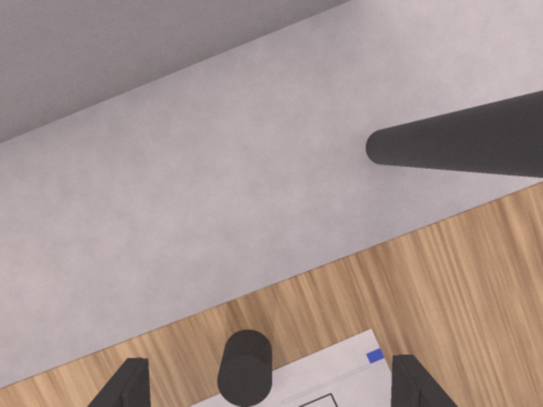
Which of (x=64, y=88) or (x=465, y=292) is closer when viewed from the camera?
(x=465, y=292)

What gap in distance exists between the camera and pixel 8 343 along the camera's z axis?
1030 mm

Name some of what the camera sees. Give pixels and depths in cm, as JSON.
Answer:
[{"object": "cap", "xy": [246, 369], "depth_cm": 13.3}]

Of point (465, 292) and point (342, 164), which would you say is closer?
point (465, 292)

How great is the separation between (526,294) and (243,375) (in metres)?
0.115

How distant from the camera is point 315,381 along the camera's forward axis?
15.6cm

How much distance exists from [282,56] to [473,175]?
0.569 meters

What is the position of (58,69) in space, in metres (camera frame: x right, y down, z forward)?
(-0.376, -0.237, 0.676)

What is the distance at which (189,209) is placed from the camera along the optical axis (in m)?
0.985

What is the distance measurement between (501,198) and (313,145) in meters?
0.832

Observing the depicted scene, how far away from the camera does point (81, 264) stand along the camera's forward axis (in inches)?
39.48

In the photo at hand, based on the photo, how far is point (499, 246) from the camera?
0.489 ft

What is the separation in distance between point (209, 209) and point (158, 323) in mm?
339

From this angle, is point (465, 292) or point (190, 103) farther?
point (190, 103)

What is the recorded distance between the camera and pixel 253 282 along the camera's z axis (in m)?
1.010

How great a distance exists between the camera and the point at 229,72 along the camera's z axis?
37.12 inches

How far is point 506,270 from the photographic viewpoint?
0.150 metres

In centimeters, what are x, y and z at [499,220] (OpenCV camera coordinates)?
(8.8, 0.7, 14.8)
